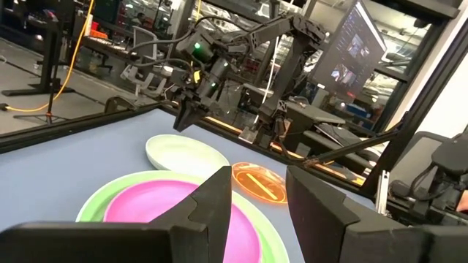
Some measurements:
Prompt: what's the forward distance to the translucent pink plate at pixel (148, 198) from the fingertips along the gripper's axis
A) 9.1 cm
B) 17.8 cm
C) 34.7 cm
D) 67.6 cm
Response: B

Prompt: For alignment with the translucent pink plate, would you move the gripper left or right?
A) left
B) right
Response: A

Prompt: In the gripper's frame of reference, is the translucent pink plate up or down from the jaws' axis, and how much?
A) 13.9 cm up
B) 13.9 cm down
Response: B

